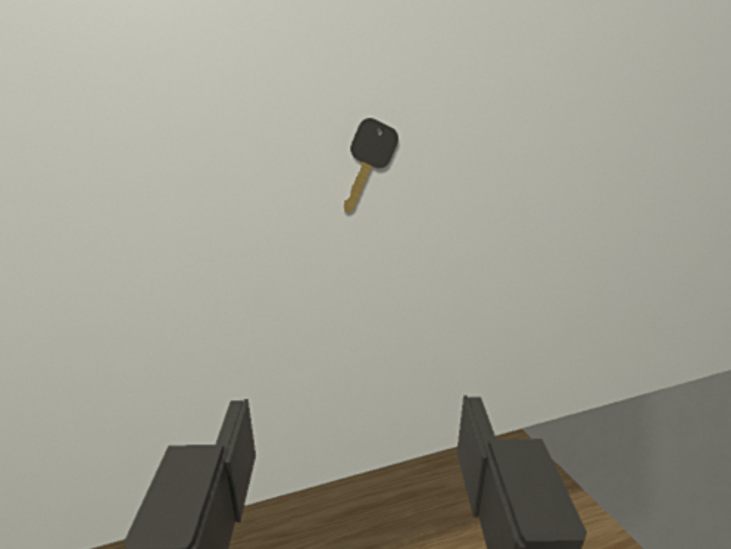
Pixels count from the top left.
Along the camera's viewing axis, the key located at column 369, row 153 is 28.3 centimetres out.
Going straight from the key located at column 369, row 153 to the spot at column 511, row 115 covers 9.7 centimetres.
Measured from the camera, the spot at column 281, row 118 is 27.1 centimetres away.
